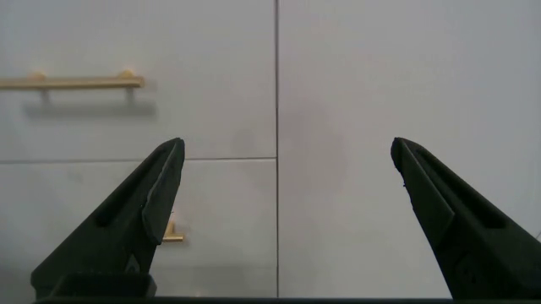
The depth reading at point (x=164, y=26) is 0.239 m.
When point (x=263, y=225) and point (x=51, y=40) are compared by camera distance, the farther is point (x=263, y=225).
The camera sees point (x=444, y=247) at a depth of 0.088 m.
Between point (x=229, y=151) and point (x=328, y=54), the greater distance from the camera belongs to point (x=229, y=151).
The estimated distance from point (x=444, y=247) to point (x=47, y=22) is 0.319 m.
